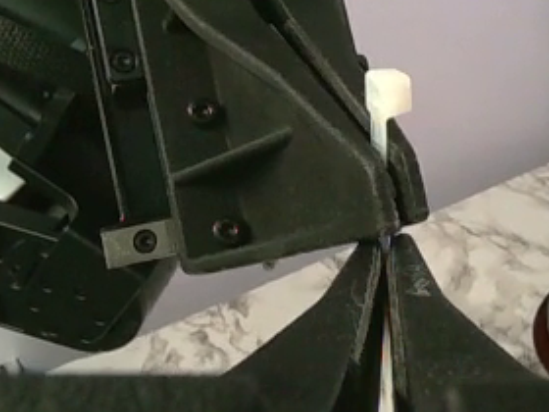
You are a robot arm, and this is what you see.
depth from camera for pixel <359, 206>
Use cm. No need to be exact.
13
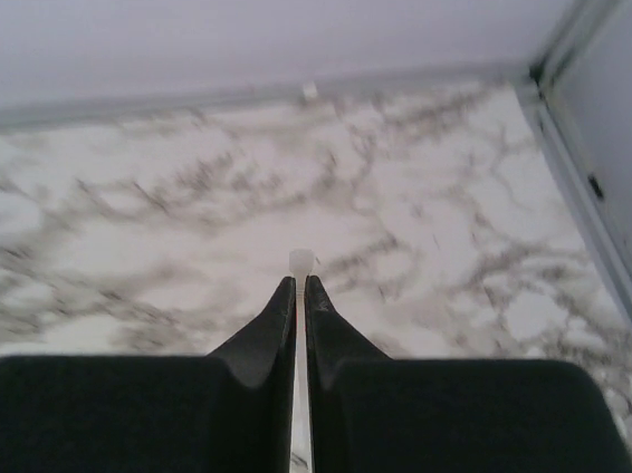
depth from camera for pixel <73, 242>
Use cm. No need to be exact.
39
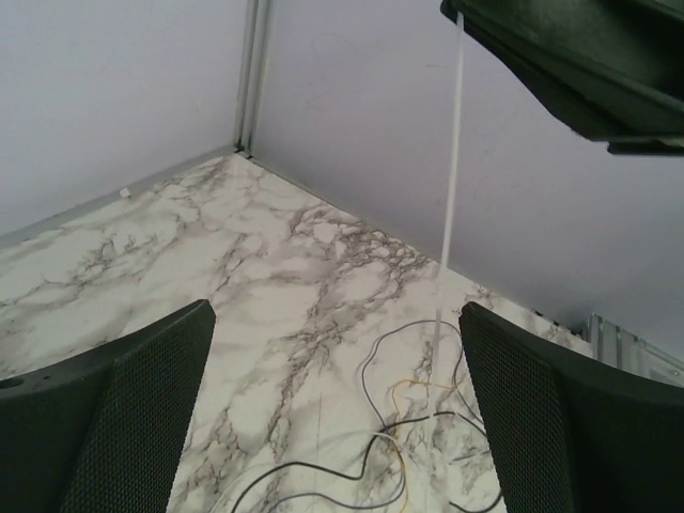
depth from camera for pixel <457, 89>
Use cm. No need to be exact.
63
